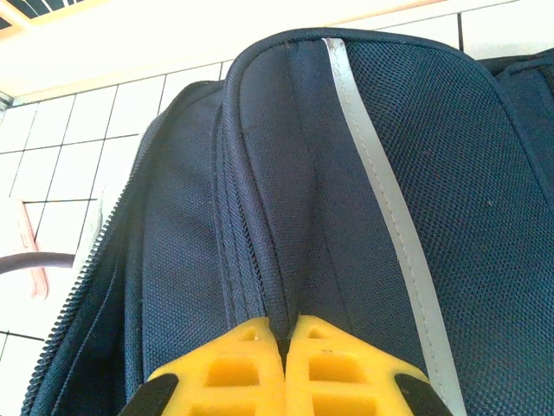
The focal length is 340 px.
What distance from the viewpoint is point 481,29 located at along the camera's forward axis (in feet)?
1.16

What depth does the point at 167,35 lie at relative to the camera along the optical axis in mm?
492

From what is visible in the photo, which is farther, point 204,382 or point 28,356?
point 28,356

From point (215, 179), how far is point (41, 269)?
0.52 m

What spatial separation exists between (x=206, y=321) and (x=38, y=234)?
1.782 ft

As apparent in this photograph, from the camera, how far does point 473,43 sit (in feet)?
1.16

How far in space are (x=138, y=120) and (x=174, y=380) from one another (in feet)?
1.71

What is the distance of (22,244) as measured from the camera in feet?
1.76

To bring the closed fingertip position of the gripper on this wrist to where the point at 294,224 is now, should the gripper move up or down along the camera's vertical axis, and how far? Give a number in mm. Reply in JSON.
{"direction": "up", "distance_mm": 31}

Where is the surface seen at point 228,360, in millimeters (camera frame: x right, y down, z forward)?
(-10, 31, 71)

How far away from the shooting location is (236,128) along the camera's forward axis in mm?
100

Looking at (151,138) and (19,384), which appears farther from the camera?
(19,384)

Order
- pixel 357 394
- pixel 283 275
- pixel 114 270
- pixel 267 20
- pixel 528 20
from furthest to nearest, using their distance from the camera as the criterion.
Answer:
pixel 267 20
pixel 528 20
pixel 114 270
pixel 283 275
pixel 357 394

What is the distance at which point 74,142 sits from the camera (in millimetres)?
560

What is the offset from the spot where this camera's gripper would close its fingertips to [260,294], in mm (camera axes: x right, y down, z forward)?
(-7, -12, 0)

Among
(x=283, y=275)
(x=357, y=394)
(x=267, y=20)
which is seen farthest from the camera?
(x=267, y=20)

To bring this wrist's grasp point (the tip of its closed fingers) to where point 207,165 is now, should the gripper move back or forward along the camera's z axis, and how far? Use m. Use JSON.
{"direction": "forward", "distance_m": 0.032}

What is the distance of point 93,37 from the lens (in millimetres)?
511

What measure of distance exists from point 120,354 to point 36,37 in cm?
60.3

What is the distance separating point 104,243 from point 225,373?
74mm

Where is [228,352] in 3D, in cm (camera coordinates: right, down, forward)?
(-1.0, 3.0, 7.2)

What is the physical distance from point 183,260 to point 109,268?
28mm

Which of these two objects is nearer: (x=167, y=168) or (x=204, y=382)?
(x=204, y=382)

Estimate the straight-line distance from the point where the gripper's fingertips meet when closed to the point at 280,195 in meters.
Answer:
0.04

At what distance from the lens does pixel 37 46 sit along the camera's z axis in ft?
1.78

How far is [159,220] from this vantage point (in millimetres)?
125

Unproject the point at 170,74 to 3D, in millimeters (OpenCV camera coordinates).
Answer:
(-162, -209, 518)
